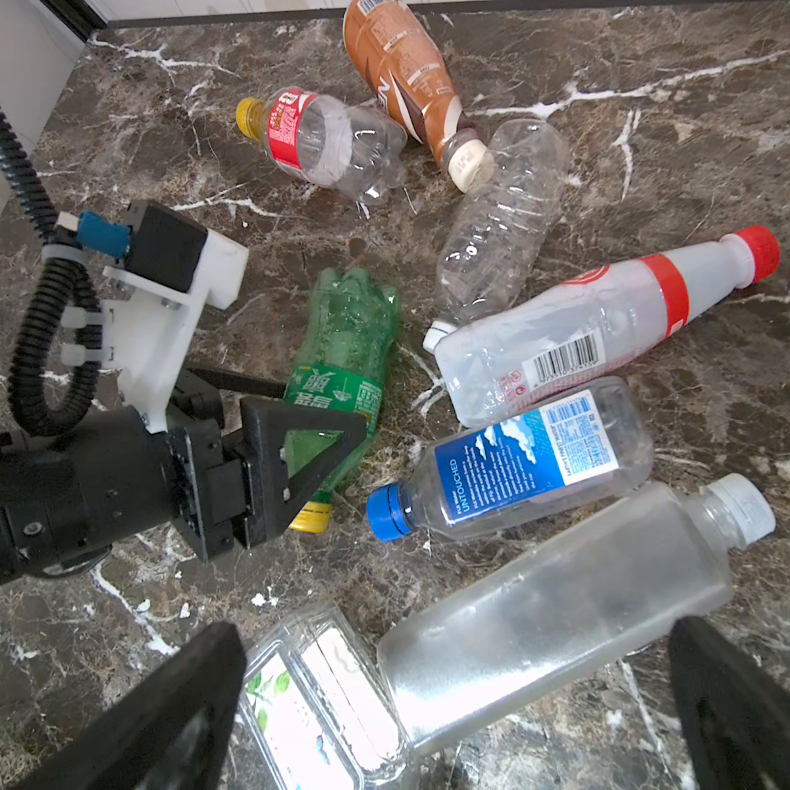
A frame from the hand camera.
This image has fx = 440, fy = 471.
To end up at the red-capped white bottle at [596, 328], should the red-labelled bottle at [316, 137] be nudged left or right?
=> right
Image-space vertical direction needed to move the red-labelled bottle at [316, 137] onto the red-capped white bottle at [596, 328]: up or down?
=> down
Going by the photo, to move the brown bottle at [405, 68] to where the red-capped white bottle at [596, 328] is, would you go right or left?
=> right
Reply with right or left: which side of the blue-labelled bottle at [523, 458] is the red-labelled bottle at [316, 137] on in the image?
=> left
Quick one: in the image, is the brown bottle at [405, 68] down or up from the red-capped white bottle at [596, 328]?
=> up
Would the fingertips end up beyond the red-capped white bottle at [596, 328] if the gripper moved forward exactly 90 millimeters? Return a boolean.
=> false
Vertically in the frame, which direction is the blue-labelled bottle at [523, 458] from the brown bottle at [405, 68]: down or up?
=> down
